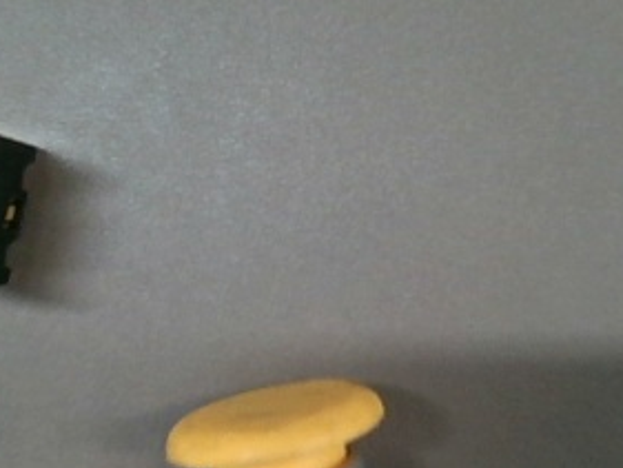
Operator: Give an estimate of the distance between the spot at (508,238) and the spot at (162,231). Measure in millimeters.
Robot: 67 millimeters
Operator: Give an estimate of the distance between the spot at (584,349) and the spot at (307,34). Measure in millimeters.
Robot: 80 millimeters
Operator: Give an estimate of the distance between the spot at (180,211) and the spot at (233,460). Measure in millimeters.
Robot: 53 millimeters
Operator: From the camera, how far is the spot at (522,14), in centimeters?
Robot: 16.7 centimeters
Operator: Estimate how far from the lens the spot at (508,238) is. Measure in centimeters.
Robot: 16.6 centimeters
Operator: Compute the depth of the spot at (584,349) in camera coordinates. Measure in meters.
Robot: 0.165 meters
